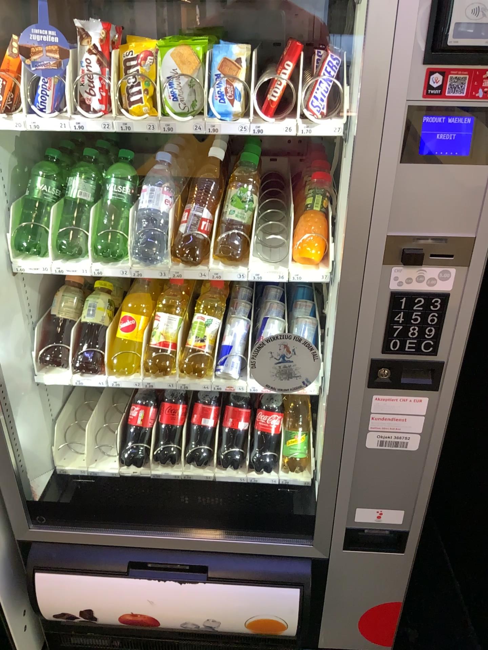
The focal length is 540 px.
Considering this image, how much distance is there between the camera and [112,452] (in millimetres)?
1377

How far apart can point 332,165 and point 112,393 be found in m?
0.79

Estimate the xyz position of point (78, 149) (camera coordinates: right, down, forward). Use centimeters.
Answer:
(-37, -38, 123)

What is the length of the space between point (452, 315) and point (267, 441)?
64cm

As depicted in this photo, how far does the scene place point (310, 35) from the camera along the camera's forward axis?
890mm

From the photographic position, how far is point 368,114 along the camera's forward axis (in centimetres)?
74

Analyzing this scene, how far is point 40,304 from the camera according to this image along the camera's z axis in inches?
48.0

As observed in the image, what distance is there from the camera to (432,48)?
0.70 metres

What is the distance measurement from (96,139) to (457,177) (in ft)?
2.79

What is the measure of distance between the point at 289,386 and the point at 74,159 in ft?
2.22

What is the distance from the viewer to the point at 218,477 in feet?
4.35

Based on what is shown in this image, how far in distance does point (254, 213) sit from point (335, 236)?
17cm

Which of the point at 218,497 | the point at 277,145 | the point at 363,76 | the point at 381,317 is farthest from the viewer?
the point at 218,497

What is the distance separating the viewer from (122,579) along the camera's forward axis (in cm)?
118

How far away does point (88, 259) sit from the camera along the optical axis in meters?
1.09

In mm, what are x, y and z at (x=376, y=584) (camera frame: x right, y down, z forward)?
(304, 608, 1240)

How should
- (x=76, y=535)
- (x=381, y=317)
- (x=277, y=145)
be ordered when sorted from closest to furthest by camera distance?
(x=381, y=317)
(x=76, y=535)
(x=277, y=145)

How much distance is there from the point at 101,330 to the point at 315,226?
1.76 feet

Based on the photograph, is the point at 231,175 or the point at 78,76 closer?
the point at 78,76

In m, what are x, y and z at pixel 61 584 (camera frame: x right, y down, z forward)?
(-0.40, 0.58, 1.19)

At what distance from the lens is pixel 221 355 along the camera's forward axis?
119 centimetres

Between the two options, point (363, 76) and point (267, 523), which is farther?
point (267, 523)
